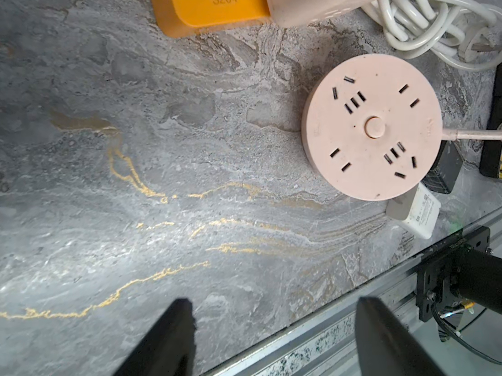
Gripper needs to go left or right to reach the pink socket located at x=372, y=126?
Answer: Right, I think.
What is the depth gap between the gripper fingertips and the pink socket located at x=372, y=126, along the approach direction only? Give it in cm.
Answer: The pink socket located at x=372, y=126: 15.3 cm.
